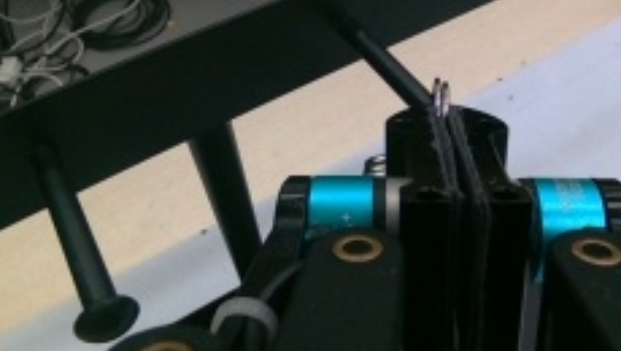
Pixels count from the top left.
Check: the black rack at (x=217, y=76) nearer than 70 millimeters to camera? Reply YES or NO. NO
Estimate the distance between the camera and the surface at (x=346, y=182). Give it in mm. 91 millimeters
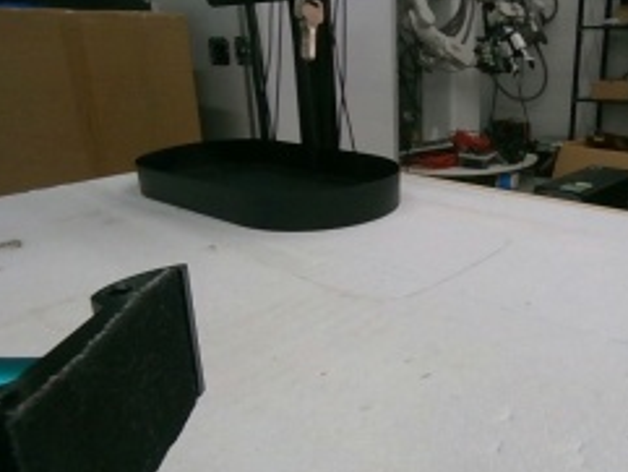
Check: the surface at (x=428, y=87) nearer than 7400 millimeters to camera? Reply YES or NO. YES
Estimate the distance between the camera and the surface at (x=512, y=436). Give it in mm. 194 millimeters
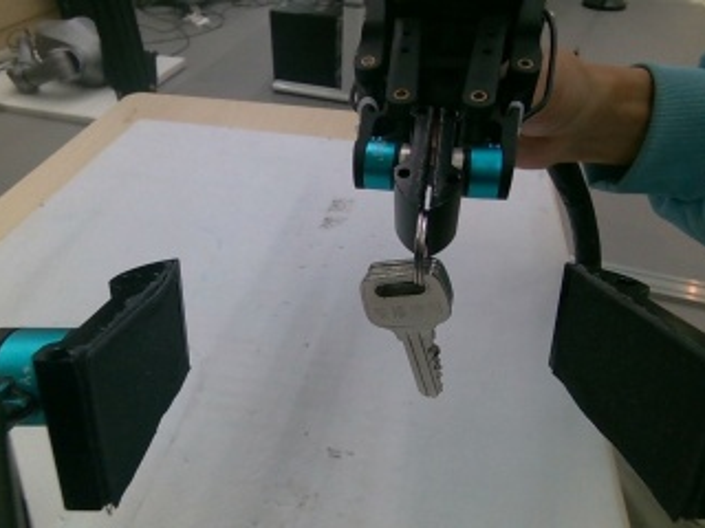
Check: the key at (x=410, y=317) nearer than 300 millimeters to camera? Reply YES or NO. YES
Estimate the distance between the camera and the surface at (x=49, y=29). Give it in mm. 1984 millimeters
